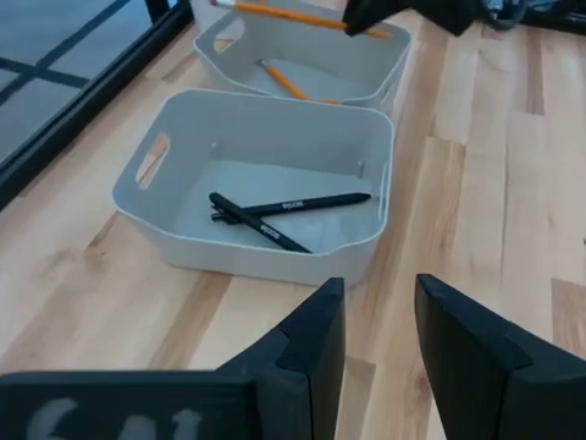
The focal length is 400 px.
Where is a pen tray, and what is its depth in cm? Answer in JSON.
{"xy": [253, 147], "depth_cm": 38.3}
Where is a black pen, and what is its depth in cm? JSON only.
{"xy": [222, 203], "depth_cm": 34.7}
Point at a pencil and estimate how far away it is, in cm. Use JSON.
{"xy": [336, 23], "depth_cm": 40.9}
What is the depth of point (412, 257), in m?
0.349
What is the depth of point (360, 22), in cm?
37.1
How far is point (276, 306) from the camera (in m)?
0.317
